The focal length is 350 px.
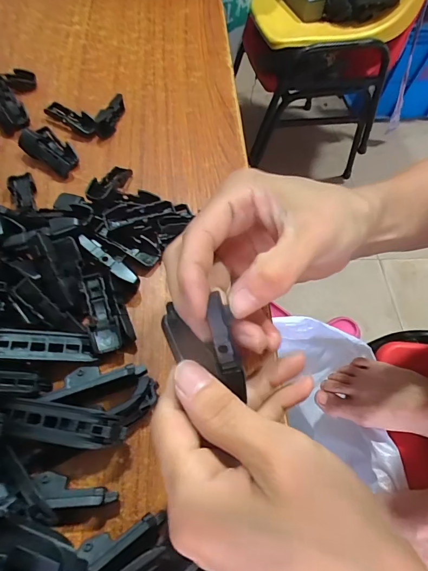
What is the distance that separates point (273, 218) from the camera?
6.57 inches

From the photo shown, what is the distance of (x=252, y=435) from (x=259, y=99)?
1.408 metres

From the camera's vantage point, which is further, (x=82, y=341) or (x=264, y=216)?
(x=82, y=341)

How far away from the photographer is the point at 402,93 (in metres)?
1.162

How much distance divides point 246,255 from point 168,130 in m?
0.189

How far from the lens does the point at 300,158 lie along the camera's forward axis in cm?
122.6

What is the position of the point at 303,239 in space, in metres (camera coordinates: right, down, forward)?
(0.039, -0.020, 0.153)

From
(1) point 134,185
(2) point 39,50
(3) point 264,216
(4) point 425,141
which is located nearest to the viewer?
(3) point 264,216

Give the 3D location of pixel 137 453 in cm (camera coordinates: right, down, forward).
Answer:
(-4.3, 9.5, 19.6)

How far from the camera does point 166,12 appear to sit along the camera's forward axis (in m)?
0.414

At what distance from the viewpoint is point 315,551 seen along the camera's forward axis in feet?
0.333

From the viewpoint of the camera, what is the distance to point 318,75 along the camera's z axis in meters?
0.819

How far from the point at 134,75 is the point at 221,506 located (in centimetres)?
39.0

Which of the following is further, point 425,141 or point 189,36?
point 425,141

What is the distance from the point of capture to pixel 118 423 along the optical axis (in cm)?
18.1

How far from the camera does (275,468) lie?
0.113m

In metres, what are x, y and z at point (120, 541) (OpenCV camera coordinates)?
(-0.044, 0.120, 0.163)

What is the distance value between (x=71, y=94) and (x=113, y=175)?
0.129 meters

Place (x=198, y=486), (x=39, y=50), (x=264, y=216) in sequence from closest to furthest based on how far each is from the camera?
(x=198, y=486) → (x=264, y=216) → (x=39, y=50)

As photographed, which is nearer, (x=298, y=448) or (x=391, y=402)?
(x=298, y=448)

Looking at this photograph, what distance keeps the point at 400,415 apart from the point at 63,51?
528 millimetres

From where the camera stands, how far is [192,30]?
0.398 m

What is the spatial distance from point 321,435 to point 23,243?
43.5 centimetres
